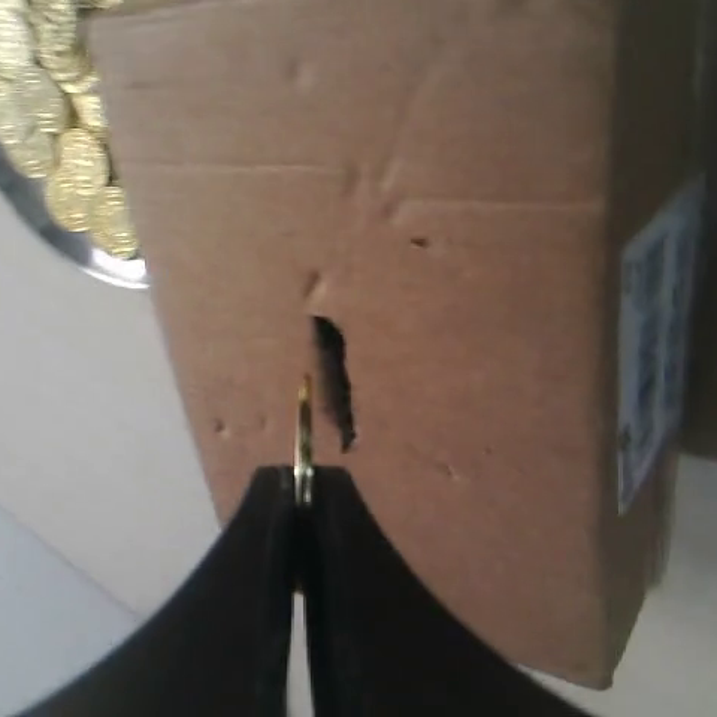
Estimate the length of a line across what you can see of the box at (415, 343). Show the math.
Actual size ≈ 14.5 cm
Endpoints: (169, 343), (683, 343)
Apparent size = 683 - 169 = 514 px
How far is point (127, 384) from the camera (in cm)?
45.9
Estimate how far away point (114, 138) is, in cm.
20.3
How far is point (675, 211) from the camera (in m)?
0.165
